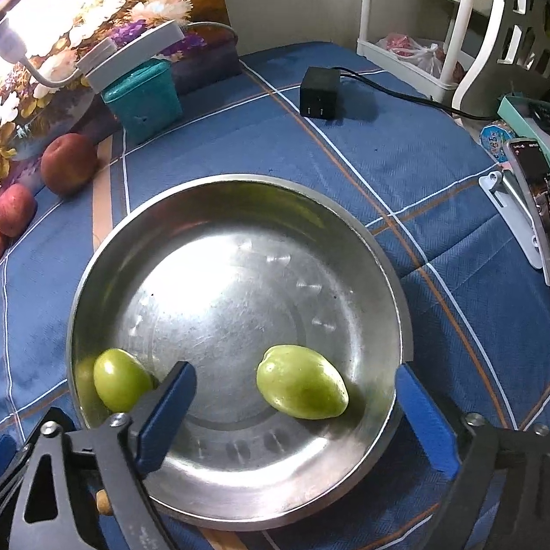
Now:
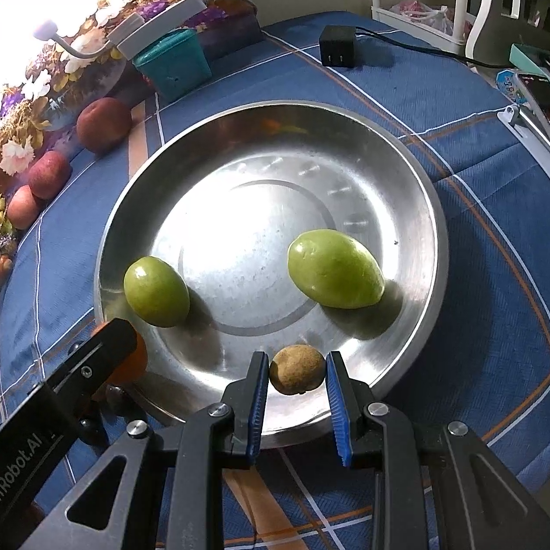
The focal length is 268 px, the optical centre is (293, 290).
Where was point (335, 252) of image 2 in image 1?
[303, 380]
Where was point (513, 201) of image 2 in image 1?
[485, 286]
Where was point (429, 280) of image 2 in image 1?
[391, 393]
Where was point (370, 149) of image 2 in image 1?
[343, 243]
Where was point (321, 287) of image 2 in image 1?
[288, 405]
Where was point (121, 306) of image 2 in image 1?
[96, 391]
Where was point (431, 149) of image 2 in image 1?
[407, 234]
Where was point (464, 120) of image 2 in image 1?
[444, 191]
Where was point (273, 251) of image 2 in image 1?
[241, 350]
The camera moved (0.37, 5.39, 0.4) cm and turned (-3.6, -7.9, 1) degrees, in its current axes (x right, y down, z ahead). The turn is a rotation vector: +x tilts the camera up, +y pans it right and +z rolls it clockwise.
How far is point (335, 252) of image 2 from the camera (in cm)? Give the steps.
Match in image 1: (303, 380)
Lens distortion: small
With the camera's turn undone = (303, 380) rotated by (3.6, 7.9, -1) degrees = (341, 362)
Parallax in y = 362 - 252 = 110 px
Pixels from centre = 362 - 290 = 72 px
Depth = (focal length * move down - pixels from centre * move ahead) / parallax = (268 * 5.39 - 72 * 0.4) / 110 = (1444.52 - 28.8) / 110 = 1415.72 / 110 = 12.9 cm
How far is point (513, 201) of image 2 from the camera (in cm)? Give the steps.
Match in image 1: (485, 286)
Lens distortion: too large to triangulate
Depth ≈ 15.0 cm
